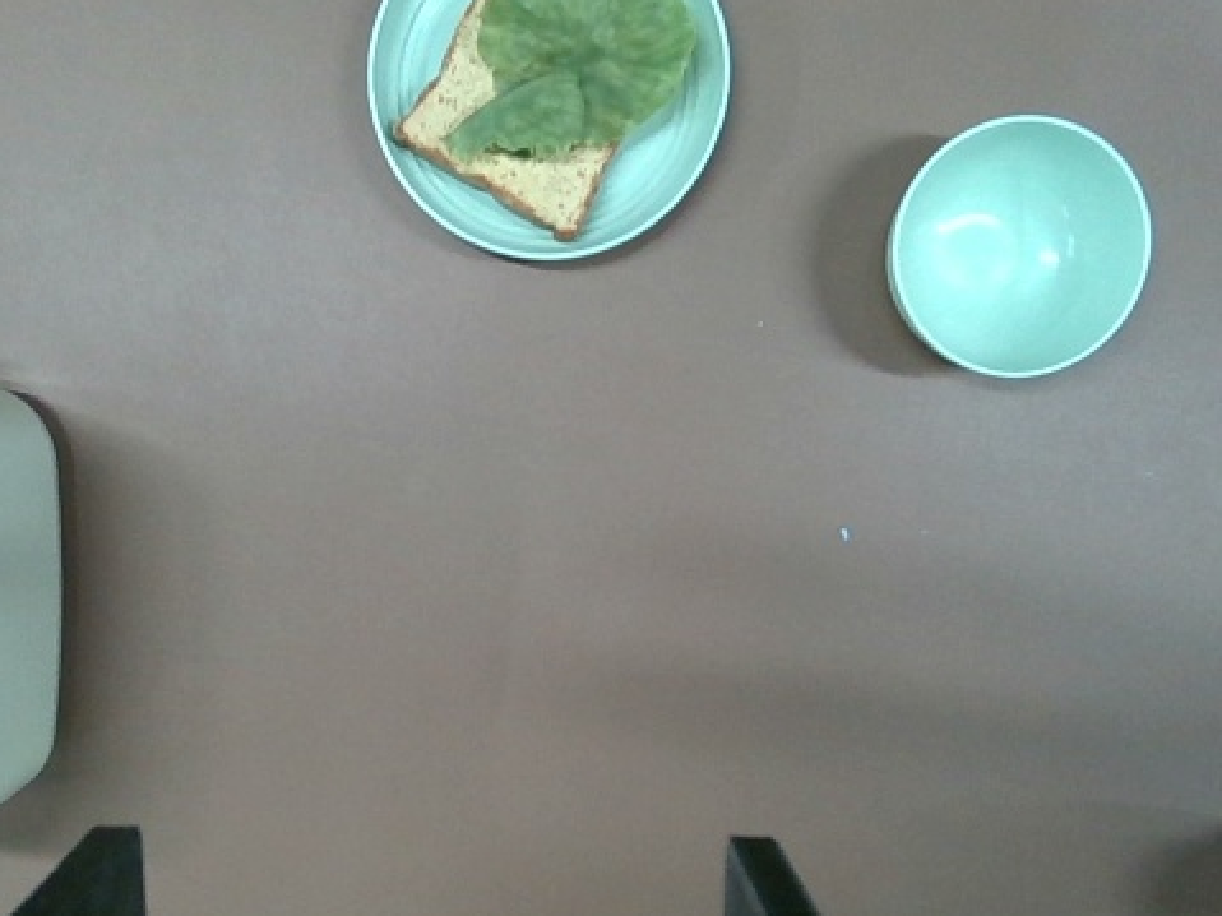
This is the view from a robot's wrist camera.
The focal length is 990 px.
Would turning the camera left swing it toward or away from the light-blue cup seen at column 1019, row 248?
away from
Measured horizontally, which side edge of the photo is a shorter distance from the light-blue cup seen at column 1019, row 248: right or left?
right
